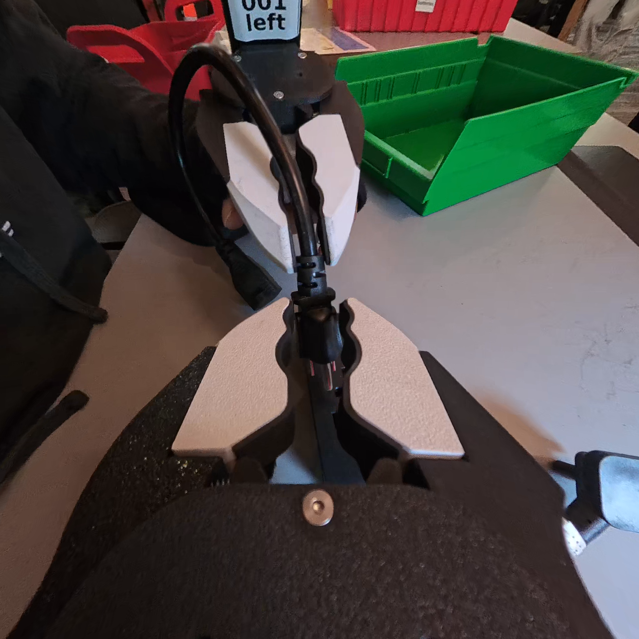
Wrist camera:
**dist the silver screw near x=317, y=508 to the spot at pixel x=108, y=197?
a) 78.1 centimetres
b) 40.7 centimetres
c) 149.9 centimetres**
a

**what is distance of the silver screw near x=317, y=508 to the camera
a) 5.3 centimetres
b) 2.5 centimetres
c) 1.2 centimetres
d) 11.2 centimetres**
a

**I'd like the distance from the camera to the spot at pixel x=1, y=561.
a) 14.4 centimetres
b) 26.5 centimetres**
a

